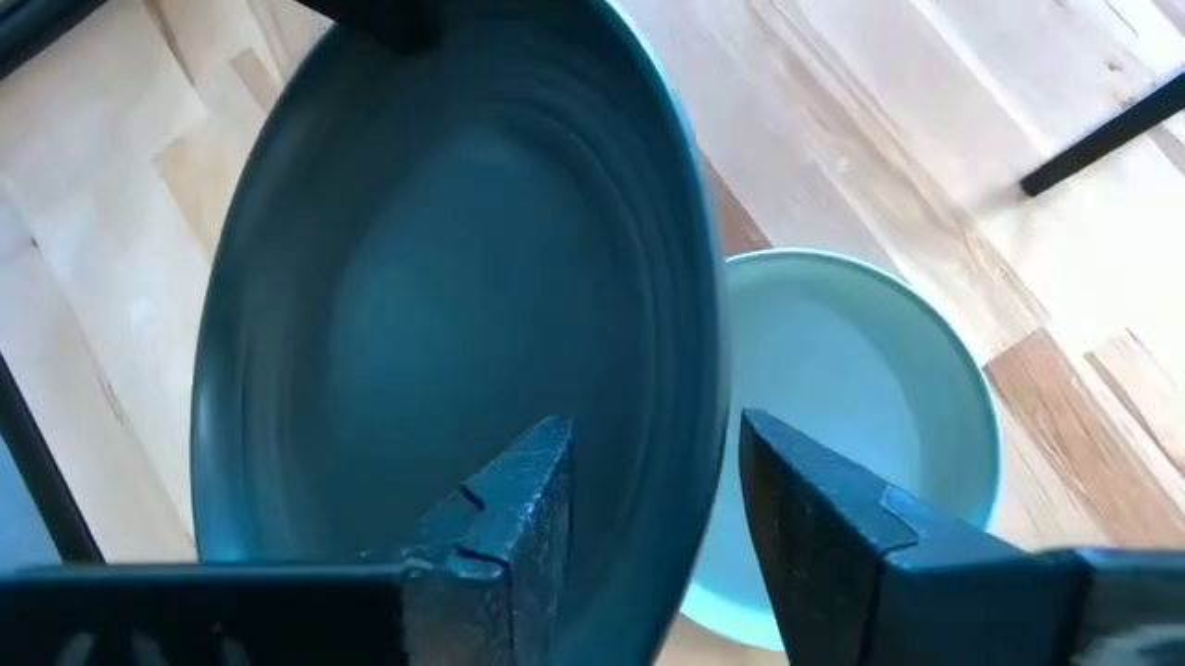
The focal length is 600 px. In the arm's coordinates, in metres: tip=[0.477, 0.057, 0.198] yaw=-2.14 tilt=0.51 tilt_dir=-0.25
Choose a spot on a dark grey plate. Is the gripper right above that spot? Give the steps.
Dark grey plate: pixel (467, 276)
Going straight down, the gripper lands at: (692, 419)
Offset right in the image ≈ -0.056 m
Offset up in the image ≈ 0.040 m
Image right, in the arm's axes = (cos(yaw), sin(yaw)) = (cos(-2.14), sin(-2.14)) = (-0.539, -0.842)
Image up, in the arm's axes = (-sin(yaw), cos(yaw)) = (0.842, -0.539)
Move = offset right · image right + offset up · image up = -0.056 · (-0.539, -0.842) + 0.040 · (0.842, -0.539) = (0.064, 0.026) m
Target = tip + move = (0.477, 0.057) + (0.064, 0.026) = (0.541, 0.083) m
Distance to move = √(0.064² + 0.026²) = 0.069 m
Lined up (within 0.02 m)? 0.069 ≥ 0.02, so no
